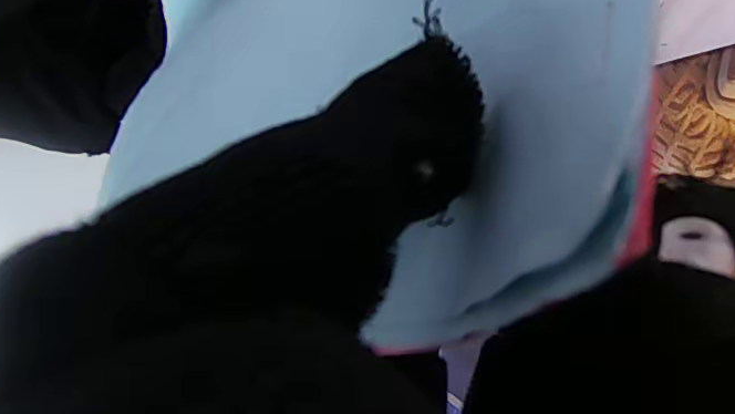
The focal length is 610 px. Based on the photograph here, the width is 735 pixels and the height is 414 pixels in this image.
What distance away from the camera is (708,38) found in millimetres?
488

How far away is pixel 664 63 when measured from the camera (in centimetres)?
57.0

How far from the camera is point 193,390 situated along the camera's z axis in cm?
5.8

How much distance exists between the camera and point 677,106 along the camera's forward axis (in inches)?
22.95

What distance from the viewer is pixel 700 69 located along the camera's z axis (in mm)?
566

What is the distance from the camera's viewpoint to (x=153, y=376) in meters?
0.059

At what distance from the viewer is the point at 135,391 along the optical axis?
0.058 metres

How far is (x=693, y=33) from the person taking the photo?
49.1cm
